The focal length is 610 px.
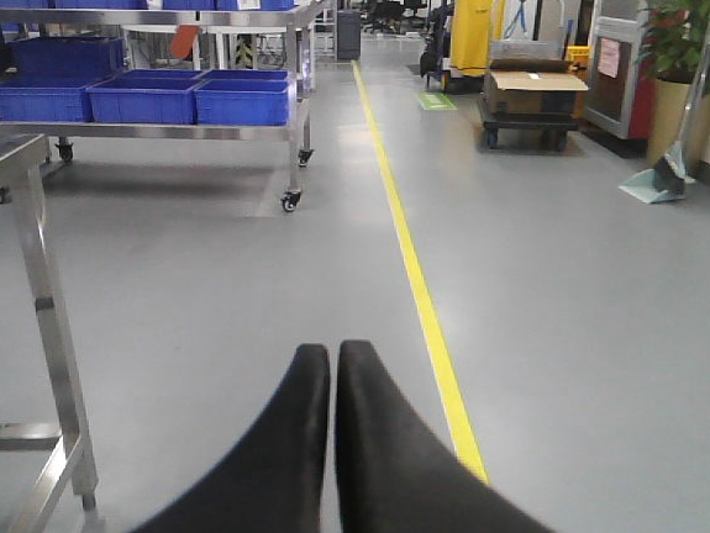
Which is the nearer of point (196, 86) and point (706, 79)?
point (196, 86)

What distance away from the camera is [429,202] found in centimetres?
296.3

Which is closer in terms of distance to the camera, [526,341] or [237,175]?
[526,341]

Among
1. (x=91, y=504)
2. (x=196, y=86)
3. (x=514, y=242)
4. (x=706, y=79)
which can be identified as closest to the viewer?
(x=91, y=504)

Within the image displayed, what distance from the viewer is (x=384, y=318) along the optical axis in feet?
6.523

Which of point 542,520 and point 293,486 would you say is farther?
point 542,520

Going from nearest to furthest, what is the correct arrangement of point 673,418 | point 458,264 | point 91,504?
point 91,504 → point 673,418 → point 458,264

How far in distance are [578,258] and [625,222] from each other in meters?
0.521

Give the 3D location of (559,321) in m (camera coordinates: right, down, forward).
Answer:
(0.656, 0.174, 2.003)

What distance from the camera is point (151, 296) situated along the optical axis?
207.4 centimetres

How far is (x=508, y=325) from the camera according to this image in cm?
197.8

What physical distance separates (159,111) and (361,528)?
284.9cm

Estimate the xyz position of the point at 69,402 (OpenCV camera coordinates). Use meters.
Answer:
(-0.528, 0.252, 1.140)

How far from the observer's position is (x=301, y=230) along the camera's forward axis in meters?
2.622

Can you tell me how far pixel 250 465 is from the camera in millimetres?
77

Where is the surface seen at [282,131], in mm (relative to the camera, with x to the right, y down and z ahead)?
(-324, -603, 2684)

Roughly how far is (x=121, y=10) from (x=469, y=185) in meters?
1.852

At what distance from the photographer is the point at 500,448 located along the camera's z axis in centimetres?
147.9

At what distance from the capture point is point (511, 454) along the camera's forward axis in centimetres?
146.3

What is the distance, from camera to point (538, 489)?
137.5 centimetres

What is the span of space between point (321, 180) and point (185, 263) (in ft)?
3.666

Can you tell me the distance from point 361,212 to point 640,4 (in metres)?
2.163

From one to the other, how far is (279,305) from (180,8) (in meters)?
1.434
